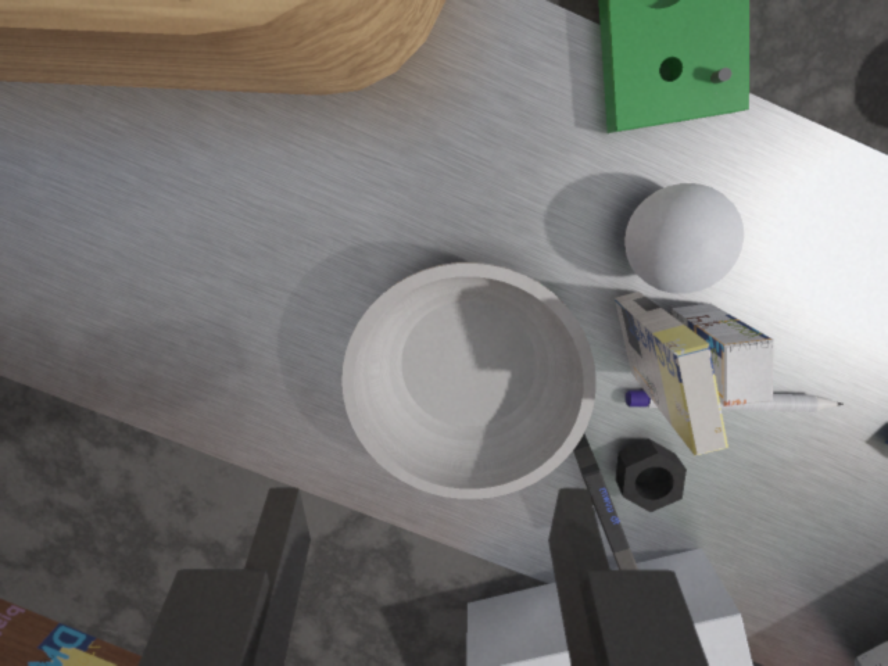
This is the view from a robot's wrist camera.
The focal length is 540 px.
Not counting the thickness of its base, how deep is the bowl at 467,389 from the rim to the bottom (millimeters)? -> around 25 millimeters
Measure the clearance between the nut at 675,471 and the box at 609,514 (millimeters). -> around 5 millimeters
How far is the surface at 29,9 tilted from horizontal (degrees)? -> around 0 deg
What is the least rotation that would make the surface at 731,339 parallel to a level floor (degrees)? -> around 88 deg
